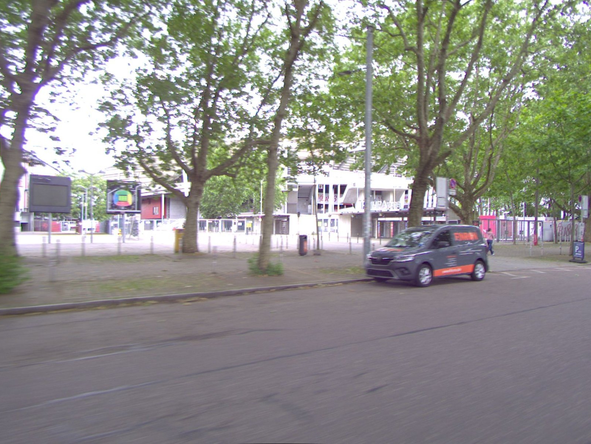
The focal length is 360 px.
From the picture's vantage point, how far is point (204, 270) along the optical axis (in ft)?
40.3

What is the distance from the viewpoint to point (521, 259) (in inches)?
770

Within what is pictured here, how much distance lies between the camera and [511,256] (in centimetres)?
2104

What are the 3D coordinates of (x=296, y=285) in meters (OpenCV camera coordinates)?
(0.02, 1.72, 10.35)

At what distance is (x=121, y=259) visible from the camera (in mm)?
14960

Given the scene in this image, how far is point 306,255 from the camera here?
715 inches

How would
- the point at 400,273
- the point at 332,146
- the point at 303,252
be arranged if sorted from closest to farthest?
the point at 400,273 < the point at 303,252 < the point at 332,146

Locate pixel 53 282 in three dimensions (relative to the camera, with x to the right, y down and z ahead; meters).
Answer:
(-6.42, 1.54, 9.42)

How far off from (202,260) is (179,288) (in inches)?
239

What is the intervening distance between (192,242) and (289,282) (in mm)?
8678

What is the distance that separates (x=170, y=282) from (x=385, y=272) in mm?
6048

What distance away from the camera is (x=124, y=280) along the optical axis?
10.0m

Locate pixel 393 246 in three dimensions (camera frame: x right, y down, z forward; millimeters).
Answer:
(2868, 689, 10771)

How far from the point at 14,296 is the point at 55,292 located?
0.78 m

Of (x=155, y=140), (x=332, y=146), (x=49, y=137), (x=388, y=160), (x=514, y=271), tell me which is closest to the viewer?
(x=514, y=271)

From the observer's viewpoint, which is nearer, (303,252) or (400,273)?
(400,273)

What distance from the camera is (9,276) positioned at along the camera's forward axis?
8.21m

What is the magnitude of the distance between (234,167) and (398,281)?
13379 mm

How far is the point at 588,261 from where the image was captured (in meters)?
18.6

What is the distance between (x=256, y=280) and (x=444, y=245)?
5.77m

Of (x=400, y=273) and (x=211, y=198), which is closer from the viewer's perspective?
(x=400, y=273)

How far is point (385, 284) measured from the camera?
34.2 ft

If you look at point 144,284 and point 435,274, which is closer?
point 144,284
